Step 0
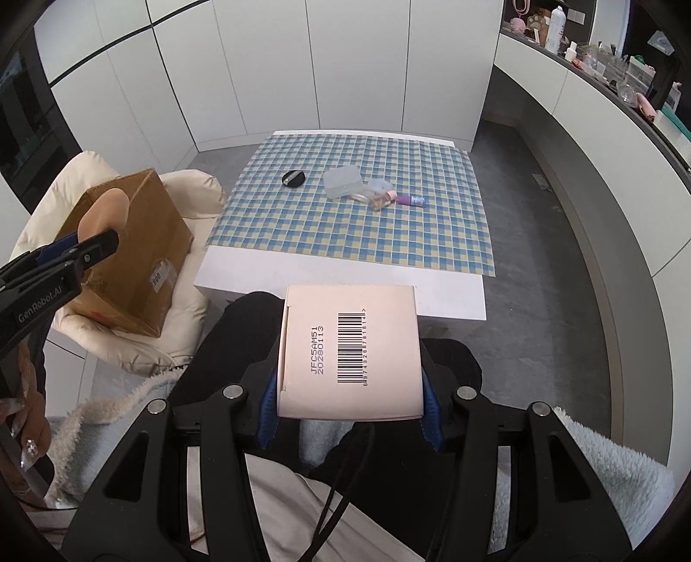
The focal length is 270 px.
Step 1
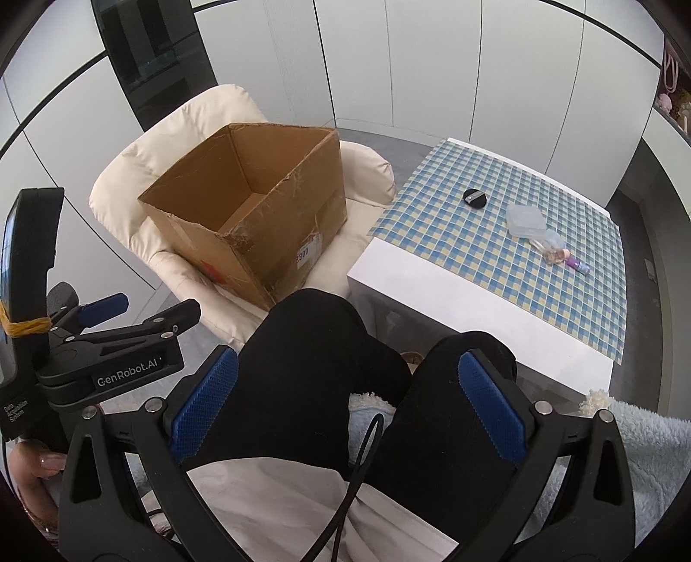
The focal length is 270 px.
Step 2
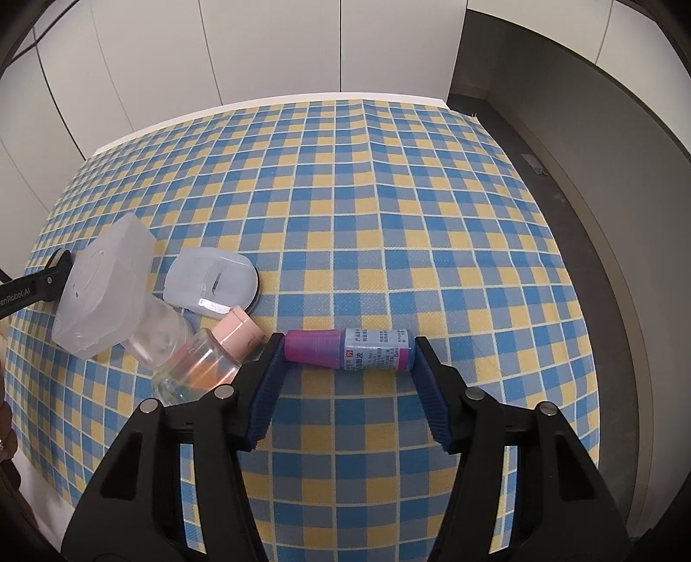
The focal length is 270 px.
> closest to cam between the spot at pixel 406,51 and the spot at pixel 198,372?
That's the spot at pixel 198,372.
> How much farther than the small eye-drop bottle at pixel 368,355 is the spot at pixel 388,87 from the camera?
Roughly 72.6 centimetres farther from the camera.
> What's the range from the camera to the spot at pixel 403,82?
Its depth is about 80.9 centimetres.
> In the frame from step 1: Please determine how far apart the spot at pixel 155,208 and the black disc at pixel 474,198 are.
I'd say 59.8 centimetres.
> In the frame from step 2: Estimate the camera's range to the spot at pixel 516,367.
10.7 centimetres, roughly.
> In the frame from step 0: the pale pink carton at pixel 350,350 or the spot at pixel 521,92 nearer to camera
Should be the pale pink carton at pixel 350,350.
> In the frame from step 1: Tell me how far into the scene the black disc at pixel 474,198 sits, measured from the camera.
Roughly 49.4 centimetres from the viewpoint.
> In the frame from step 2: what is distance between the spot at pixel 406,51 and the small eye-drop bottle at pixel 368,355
That's roughly 103.2 centimetres.
